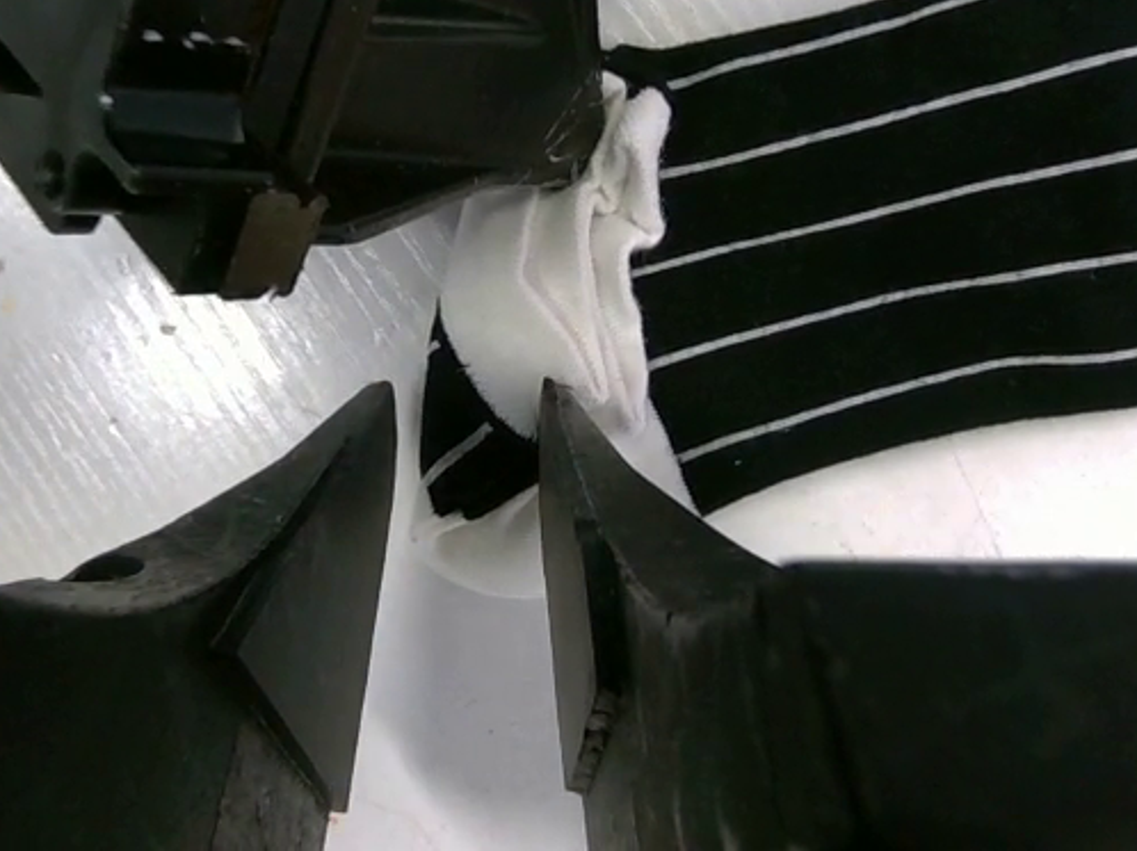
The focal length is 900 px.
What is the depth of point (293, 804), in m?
0.08
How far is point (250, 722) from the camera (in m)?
0.07
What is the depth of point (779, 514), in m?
0.16
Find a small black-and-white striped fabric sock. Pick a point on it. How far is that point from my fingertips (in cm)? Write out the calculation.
Where the fingertips would meet: pixel (463, 410), depth ≈ 14.9 cm
Small black-and-white striped fabric sock: pixel (937, 190), depth ≈ 16.1 cm
Ahead = object depth − fingertip depth = 16.1 − 14.9 = 1.2 cm
Right of the fingertips ≈ 8.5 cm
Down from the fingertips ≈ -3.8 cm
Distance = √(ahead² + right² + down²) = √(1.2² + 8.5² + (-3.8)²) = 9.4 cm
